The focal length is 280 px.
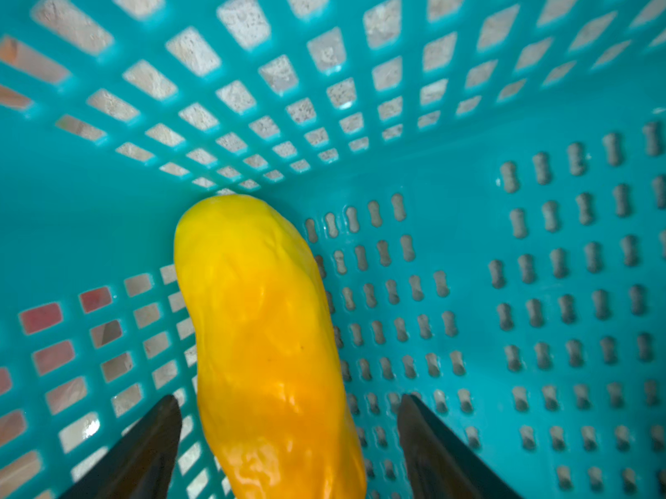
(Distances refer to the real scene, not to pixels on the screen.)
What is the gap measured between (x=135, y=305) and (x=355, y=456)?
3.50 inches

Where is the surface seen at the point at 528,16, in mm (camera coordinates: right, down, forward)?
(41, -47, 67)

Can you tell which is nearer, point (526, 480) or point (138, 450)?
point (138, 450)

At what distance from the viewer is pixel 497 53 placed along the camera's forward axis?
0.248 ft

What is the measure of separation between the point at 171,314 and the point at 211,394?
0.033 m

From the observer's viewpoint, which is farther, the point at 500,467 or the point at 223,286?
the point at 500,467

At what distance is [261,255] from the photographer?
8.7 centimetres

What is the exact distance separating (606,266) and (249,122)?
12.2 cm

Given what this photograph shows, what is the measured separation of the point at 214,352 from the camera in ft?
0.279

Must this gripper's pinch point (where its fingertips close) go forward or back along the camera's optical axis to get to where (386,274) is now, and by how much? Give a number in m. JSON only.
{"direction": "forward", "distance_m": 0.025}

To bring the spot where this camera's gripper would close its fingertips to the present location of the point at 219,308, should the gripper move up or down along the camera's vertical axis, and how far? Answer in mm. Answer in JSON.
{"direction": "up", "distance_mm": 33}

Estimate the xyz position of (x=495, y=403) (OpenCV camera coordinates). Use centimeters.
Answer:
(6.3, 5.7, 12.0)

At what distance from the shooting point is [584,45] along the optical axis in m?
0.084

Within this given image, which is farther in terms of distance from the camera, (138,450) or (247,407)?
(247,407)

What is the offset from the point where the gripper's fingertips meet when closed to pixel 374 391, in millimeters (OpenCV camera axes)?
(31, 9, 35)

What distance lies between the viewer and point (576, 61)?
0.089 metres

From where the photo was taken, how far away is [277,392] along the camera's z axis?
8.3 centimetres

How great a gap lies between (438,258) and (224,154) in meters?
0.086

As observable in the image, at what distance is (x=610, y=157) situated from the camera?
10.2 cm

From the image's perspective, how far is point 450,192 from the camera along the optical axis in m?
0.111

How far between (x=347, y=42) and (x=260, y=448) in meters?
0.103

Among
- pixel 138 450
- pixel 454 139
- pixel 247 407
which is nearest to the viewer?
pixel 138 450

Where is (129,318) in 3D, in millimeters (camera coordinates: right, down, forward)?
(-69, 22, 85)

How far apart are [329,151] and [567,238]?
3.35 inches

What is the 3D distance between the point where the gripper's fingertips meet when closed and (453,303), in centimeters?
7.0

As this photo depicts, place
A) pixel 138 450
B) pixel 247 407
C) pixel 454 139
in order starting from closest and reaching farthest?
1. pixel 138 450
2. pixel 247 407
3. pixel 454 139

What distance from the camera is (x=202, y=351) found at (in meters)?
0.088
